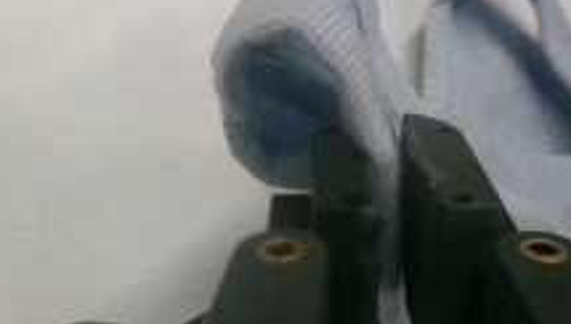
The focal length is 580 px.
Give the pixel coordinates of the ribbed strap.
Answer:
[309, 62]

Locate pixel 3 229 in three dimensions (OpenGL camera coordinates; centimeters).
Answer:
(-7.1, -1.8, -15.2)

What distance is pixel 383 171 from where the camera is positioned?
103 mm

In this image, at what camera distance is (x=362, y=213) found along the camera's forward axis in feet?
0.280

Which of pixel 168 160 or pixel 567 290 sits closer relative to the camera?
pixel 567 290

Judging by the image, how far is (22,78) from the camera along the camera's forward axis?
0.179m

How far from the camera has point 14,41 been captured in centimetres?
18.5

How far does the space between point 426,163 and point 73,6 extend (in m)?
0.147

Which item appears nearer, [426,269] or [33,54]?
[426,269]

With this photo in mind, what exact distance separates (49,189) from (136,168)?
2.4 cm

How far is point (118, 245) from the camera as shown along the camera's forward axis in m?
0.159

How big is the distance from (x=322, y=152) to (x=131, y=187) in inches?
3.30

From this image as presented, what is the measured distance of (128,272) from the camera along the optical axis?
0.156 m

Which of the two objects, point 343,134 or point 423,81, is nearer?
point 343,134

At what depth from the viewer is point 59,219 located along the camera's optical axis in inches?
6.23

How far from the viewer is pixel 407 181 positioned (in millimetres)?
100

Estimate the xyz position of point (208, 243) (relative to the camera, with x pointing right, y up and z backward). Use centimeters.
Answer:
(-2.2, -2.4, -16.8)

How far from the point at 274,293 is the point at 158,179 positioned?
0.110 metres
